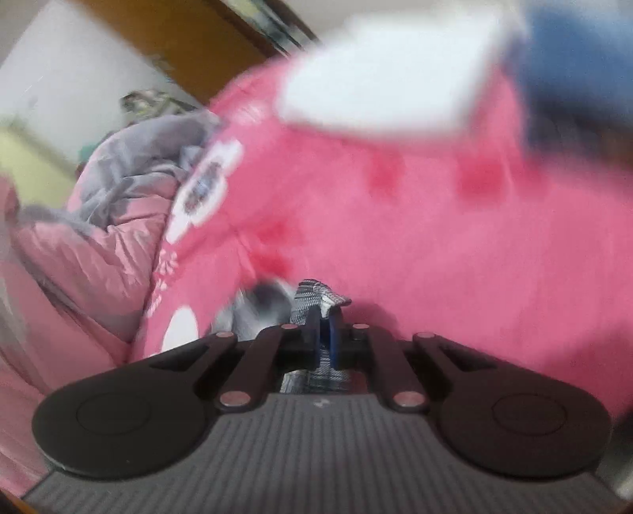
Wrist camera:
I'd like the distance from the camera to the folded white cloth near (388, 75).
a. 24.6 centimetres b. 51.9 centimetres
a
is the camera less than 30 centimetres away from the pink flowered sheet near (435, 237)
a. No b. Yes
b
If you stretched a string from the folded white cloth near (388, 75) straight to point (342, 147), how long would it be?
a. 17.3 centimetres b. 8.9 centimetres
b
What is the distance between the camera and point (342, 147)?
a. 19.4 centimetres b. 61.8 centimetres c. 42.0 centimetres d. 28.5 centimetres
d
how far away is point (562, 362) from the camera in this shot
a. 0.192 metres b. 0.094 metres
b
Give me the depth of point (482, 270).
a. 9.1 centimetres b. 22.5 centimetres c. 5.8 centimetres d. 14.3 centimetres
d
